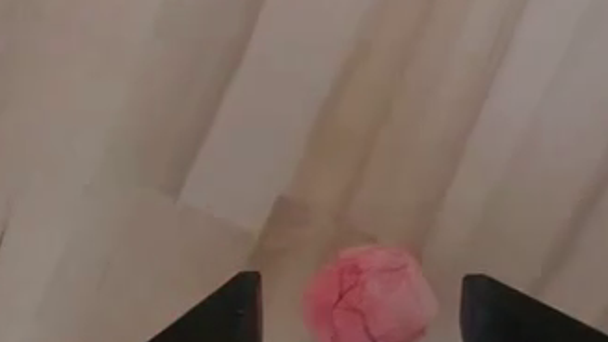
> How much further away from here is pixel (x=95, y=335) than pixel (x=186, y=335)? [centimeters] Just the number.
7.8
> How far into the scene is pixel (x=406, y=32), counting from the camera? [centimeters] Just the number.
14.2
> Looking at this photo, what's the depth of pixel (x=170, y=302)? [centimeters] Just the number.
15.3
> How far away does pixel (x=151, y=131) sit from the point where this was shot? [centimeters] Just the number.
15.1
> Camera-to-pixel (x=514, y=25) range? [centimeters] Just the number.
14.0
> What's the depth of pixel (x=224, y=116) in this frame? [centimeters] Just the number.
14.9
